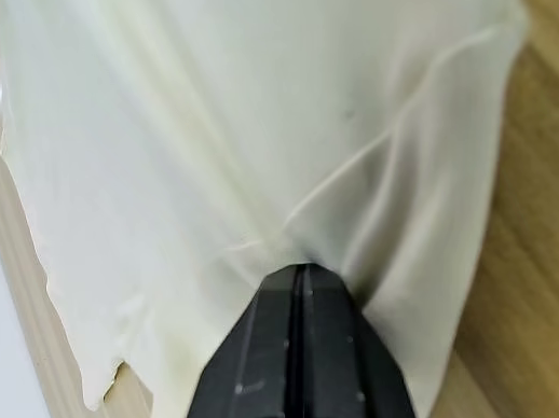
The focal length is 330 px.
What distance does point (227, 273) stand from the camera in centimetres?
11.2

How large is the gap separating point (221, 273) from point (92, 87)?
12.2 cm

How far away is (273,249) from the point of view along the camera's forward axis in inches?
3.66

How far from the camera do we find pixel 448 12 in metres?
0.070

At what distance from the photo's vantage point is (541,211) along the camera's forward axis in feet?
0.222

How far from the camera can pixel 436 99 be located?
0.235ft

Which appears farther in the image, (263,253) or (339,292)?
(263,253)

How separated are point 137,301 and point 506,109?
18.9 centimetres

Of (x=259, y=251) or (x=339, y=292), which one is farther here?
(x=259, y=251)

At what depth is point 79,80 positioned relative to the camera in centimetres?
17.9

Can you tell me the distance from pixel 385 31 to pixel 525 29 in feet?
0.093

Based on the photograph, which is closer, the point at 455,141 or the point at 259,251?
the point at 455,141

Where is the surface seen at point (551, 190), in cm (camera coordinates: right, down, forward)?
(5.8, -0.4, 6.7)

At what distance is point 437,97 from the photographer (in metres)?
0.071

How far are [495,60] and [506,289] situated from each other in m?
0.048

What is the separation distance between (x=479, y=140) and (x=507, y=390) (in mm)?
60

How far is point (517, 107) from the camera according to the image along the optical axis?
0.069m

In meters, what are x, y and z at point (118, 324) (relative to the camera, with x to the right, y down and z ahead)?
(-0.105, 0.076, 0.214)

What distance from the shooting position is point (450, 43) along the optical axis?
0.070 m

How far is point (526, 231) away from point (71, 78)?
214 millimetres

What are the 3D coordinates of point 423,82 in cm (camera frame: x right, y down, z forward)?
(3.2, -2.8, 7.3)
